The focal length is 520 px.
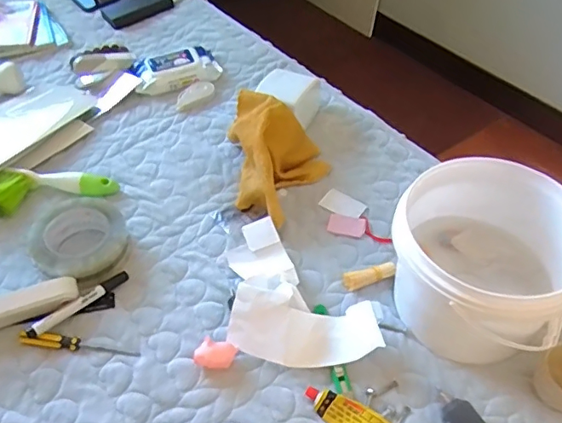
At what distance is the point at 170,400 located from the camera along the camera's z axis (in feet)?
1.893

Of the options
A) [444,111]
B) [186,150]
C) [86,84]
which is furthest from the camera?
[444,111]

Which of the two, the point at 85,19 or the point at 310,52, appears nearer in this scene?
the point at 85,19

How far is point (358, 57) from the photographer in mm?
2008

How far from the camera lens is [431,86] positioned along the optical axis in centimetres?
196.6

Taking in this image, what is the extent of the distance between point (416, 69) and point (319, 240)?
145.6 cm

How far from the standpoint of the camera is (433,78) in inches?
77.39

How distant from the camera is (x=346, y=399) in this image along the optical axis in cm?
56.4

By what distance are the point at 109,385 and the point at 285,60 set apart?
659 millimetres

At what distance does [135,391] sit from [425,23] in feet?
5.852

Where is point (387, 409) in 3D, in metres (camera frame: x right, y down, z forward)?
(0.116, 0.216, 0.569)

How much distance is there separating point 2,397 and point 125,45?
2.326ft

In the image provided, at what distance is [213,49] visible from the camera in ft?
3.343

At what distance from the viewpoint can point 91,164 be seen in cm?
82.2

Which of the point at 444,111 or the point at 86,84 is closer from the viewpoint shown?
the point at 86,84

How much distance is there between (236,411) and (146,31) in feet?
2.697

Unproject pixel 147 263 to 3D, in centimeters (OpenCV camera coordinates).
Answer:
(-18.0, 6.9, 70.4)

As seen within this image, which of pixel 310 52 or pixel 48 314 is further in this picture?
pixel 310 52

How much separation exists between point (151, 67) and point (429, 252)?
0.588m

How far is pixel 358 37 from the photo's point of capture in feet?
6.582

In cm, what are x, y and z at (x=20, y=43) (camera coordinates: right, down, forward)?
(-50.0, -32.2, 100.4)

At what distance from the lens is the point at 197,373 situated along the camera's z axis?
0.598 meters

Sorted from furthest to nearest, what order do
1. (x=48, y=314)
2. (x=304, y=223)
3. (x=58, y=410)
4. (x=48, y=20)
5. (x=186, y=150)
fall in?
(x=48, y=20) > (x=186, y=150) > (x=304, y=223) > (x=48, y=314) > (x=58, y=410)
